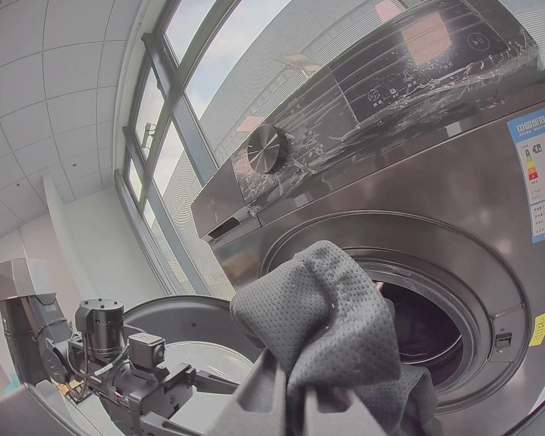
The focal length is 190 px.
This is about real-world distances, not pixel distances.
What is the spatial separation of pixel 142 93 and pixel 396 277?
2.99 meters

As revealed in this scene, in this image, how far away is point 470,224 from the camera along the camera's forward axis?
12.3 cm

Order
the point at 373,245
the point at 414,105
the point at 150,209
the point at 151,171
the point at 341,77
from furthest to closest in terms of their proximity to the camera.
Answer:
the point at 150,209 > the point at 151,171 > the point at 373,245 > the point at 341,77 > the point at 414,105

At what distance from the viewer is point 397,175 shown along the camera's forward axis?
156 mm

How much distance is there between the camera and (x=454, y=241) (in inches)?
5.54

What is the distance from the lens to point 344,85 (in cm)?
15.8

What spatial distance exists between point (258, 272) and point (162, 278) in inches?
143.02

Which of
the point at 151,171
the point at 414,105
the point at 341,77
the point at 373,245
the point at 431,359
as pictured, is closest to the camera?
the point at 414,105

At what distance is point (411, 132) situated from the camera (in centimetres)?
13.4

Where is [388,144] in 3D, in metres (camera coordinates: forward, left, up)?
(0.151, -0.102, 0.067)

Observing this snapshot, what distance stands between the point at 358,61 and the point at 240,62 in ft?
4.04

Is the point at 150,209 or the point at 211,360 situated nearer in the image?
the point at 211,360

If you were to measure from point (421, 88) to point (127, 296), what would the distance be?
418.4cm

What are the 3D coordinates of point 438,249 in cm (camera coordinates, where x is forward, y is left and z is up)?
(15.5, -16.9, -2.9)

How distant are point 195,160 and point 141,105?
67.90 inches

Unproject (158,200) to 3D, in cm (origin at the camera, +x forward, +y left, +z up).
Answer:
(257.9, 161.2, 27.0)

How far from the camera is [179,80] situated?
4.514ft

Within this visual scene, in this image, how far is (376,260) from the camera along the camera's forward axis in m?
0.21

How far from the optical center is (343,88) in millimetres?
159

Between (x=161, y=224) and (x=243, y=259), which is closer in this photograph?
(x=243, y=259)

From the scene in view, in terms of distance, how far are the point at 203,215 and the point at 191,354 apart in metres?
0.28

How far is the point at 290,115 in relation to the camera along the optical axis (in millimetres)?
208
